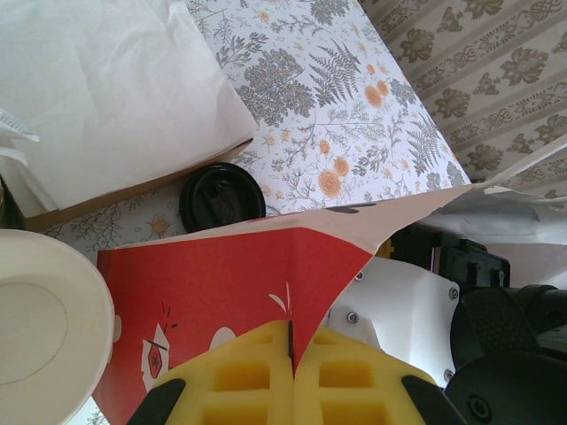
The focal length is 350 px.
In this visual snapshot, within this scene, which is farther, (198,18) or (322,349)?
(198,18)

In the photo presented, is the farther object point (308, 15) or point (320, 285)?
point (308, 15)

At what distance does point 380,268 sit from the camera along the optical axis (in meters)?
0.17

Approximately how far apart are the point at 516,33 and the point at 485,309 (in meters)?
0.64

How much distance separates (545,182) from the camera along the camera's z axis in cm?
70.4

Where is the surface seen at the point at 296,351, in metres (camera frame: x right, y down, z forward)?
(0.002, 0.029, 0.073)

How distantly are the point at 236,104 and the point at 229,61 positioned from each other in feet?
0.39

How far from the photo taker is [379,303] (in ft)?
0.53

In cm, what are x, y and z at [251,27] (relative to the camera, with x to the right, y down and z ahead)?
(-4.9, -25.6, 47.2)

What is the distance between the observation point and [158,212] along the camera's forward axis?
338 millimetres

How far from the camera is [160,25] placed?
1.100 feet

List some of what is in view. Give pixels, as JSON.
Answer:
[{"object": "red paper bag", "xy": [222, 283]}]

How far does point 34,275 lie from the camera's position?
21.1cm

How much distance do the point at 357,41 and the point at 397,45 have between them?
0.16 meters

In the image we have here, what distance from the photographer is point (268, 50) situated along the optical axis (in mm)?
480

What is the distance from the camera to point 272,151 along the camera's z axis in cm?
44.0

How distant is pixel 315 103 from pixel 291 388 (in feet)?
1.61

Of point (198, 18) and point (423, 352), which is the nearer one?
point (423, 352)
